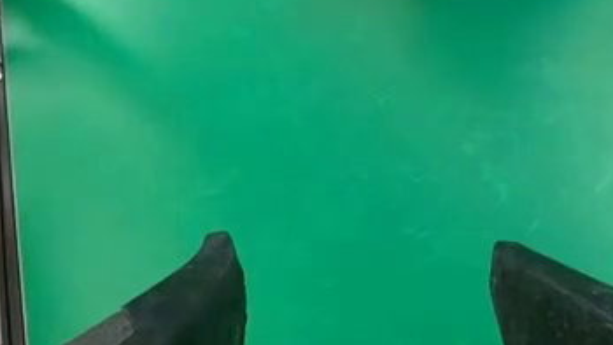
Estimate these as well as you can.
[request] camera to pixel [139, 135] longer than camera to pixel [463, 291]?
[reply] Yes
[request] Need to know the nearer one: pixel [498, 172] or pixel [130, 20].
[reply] Pixel [498, 172]
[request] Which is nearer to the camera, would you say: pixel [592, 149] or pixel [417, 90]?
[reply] Pixel [592, 149]
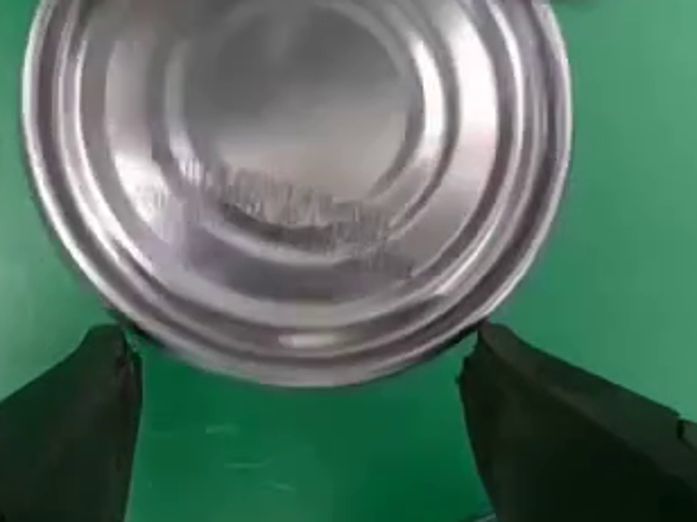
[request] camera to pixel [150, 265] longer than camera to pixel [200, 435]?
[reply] No
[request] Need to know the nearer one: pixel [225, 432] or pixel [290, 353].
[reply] Pixel [290, 353]
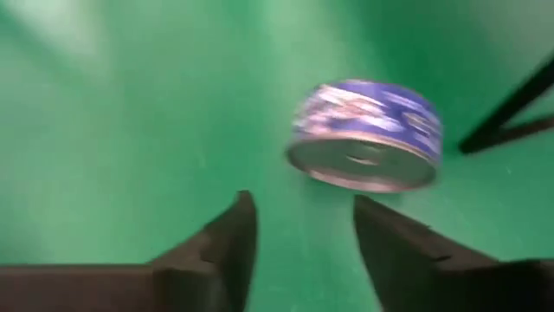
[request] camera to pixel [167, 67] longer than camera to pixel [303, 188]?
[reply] Yes
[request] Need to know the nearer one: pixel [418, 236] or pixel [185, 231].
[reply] Pixel [418, 236]
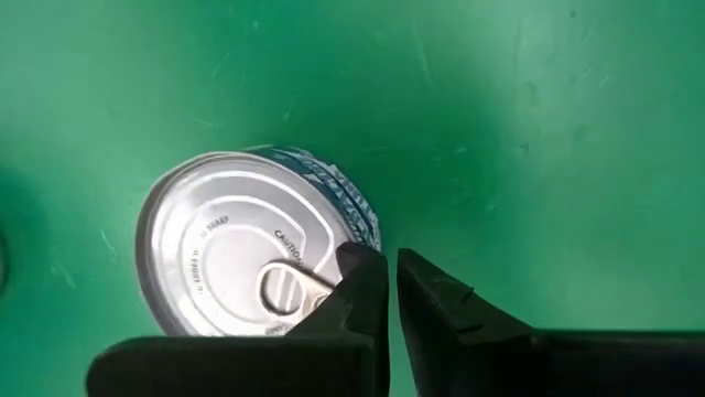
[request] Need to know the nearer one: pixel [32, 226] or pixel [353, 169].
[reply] Pixel [353, 169]
